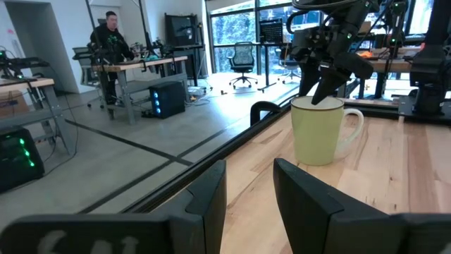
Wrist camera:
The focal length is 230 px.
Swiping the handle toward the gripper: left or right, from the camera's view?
left
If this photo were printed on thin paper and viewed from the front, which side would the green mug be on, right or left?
right
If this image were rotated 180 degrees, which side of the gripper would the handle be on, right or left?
left
